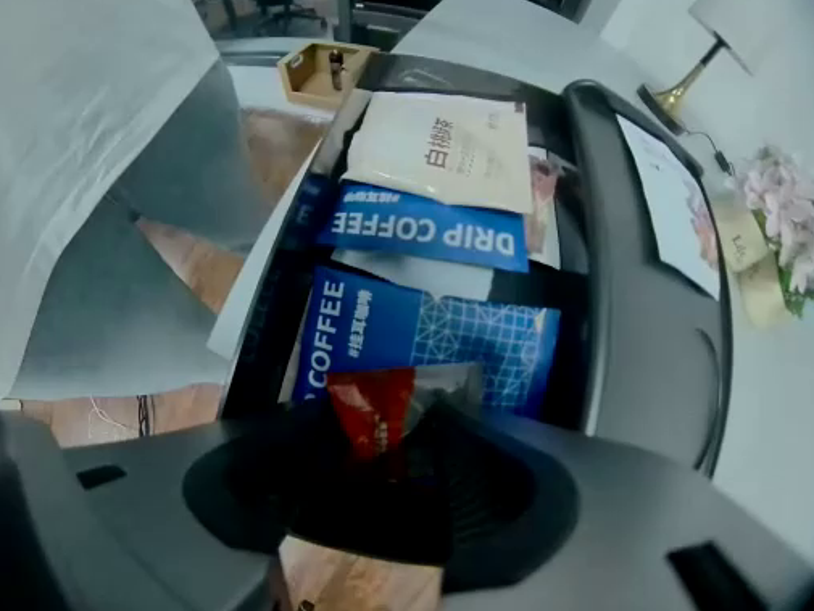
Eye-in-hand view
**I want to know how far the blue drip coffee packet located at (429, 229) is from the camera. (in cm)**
The blue drip coffee packet located at (429, 229) sits about 11.1 centimetres away.

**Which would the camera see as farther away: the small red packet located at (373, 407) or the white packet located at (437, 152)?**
The white packet is deeper.

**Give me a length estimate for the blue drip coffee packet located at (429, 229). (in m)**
I make the blue drip coffee packet located at (429, 229) about 0.095 metres.

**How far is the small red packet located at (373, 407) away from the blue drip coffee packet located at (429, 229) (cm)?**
Somewhere around 8.0 centimetres.

